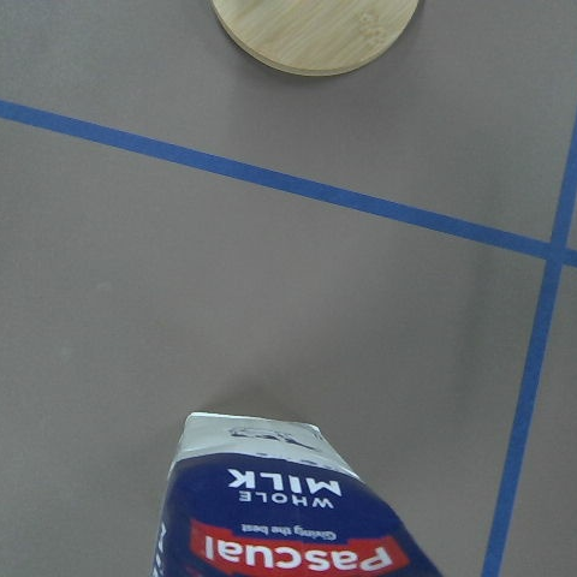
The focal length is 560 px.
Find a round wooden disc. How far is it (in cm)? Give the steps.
Location: (315, 30)
Opposite edges: (231, 38), (397, 38)
Span in pixels = 397 - 231 = 166 px
Real span ≈ 9.7 cm
Distance from the camera = focal length * real span / span in pixels = 560 * 9.7 / 166 = 32.7 cm
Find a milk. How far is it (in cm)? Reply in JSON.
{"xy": [280, 506], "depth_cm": 17.1}
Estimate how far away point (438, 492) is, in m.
0.318
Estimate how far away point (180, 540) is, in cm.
14.3
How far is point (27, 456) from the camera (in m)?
0.308
